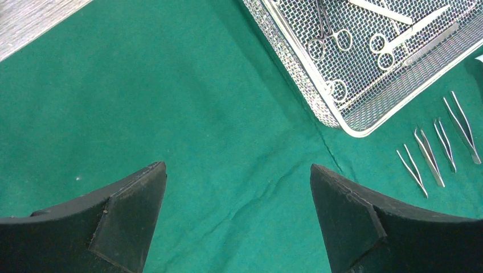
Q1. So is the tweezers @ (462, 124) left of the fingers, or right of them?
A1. right

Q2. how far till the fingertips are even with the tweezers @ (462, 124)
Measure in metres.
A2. 0.18

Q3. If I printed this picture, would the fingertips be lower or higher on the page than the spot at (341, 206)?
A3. higher

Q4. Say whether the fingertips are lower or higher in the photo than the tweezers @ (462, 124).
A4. lower

